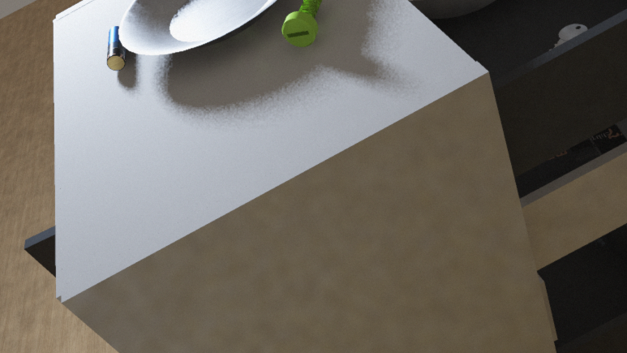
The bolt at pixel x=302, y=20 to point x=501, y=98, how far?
13.4 cm
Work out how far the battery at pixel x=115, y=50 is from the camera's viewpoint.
51.0 cm
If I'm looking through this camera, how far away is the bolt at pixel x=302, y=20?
41.8 cm
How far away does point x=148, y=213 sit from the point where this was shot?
37.5 cm
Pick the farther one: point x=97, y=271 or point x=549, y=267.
point x=549, y=267
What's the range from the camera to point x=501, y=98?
39.0 cm
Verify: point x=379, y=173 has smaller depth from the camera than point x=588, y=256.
yes
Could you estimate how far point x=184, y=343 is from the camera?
39.9 cm
